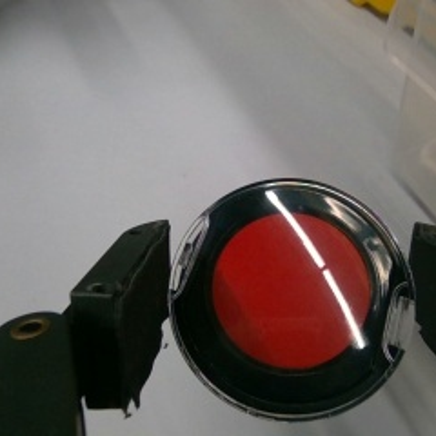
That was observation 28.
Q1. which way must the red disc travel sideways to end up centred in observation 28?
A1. left

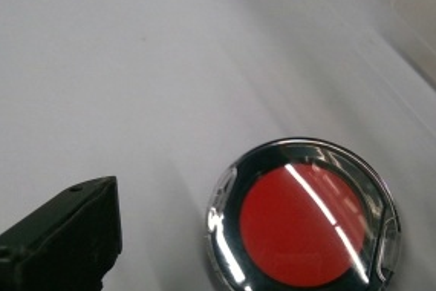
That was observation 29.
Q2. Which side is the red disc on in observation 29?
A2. right

